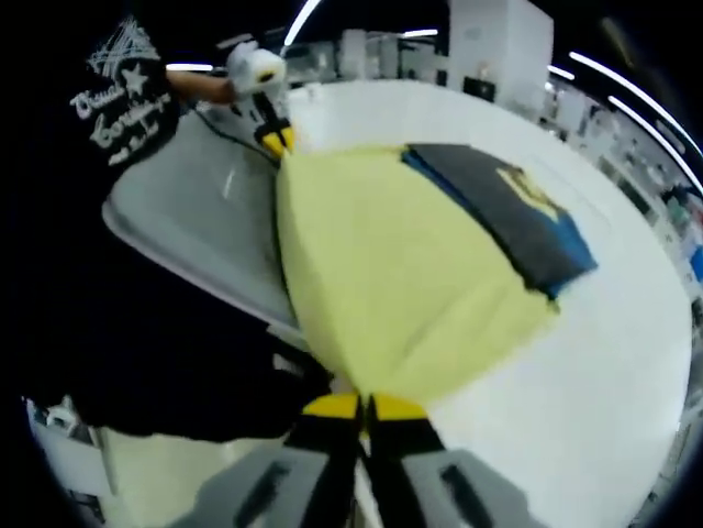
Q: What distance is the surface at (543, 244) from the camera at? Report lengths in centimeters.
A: Somewhere near 20.2 cm.
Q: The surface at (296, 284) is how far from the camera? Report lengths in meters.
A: Looks like 0.153 m.
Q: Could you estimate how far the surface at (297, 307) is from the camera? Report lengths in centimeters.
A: It's roughly 14.9 cm from the lens.
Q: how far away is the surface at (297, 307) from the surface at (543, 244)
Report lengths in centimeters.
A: Roughly 26.3 cm.
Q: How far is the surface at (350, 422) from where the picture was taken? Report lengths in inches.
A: About 3.2 in from the camera.
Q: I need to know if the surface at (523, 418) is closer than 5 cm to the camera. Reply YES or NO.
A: NO.
